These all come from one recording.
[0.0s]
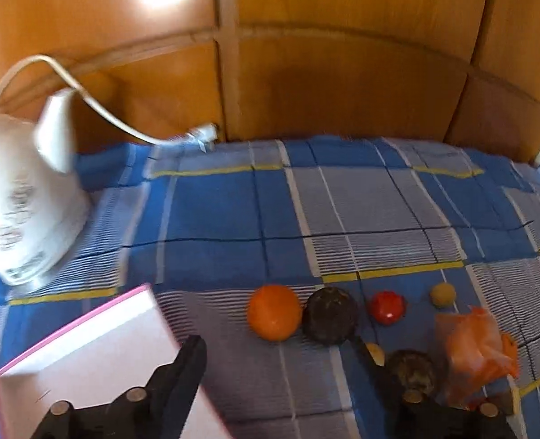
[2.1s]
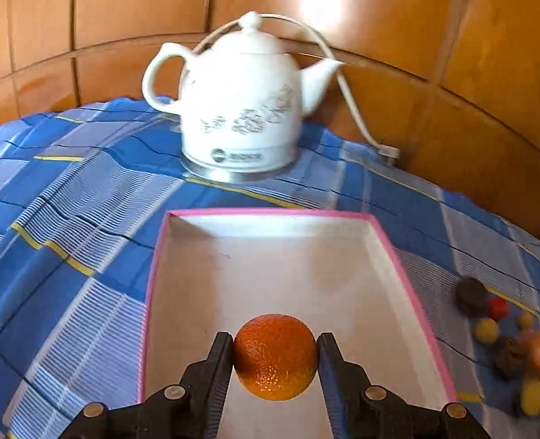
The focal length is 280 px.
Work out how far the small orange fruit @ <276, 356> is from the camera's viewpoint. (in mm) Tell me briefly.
The camera is 98 mm from the small orange fruit @ <276, 356>.
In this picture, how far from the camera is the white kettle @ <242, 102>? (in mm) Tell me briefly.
That's 267 mm.
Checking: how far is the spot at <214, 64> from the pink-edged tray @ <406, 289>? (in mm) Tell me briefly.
Best guess: 284 mm.
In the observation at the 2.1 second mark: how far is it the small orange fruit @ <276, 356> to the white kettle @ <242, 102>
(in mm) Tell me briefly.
Approximately 245 mm.
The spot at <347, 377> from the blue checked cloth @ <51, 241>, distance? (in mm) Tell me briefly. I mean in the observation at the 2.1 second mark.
It's about 267 mm.
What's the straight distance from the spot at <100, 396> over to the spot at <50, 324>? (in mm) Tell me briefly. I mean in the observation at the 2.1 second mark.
About 76 mm apart.
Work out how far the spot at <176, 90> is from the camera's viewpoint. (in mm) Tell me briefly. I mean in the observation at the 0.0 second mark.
Somewhere near 321 mm.
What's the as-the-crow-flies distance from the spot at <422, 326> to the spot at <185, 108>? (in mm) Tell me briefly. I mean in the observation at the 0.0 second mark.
About 372 mm.
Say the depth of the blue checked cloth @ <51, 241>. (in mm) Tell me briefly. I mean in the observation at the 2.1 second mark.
The depth is 202 mm.
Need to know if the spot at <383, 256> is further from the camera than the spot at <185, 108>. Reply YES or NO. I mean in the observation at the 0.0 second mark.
NO
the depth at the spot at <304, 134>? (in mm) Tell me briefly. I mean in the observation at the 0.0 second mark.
I'd estimate 402 mm.
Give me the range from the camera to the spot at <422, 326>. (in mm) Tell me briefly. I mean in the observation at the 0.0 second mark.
197 mm, roughly.
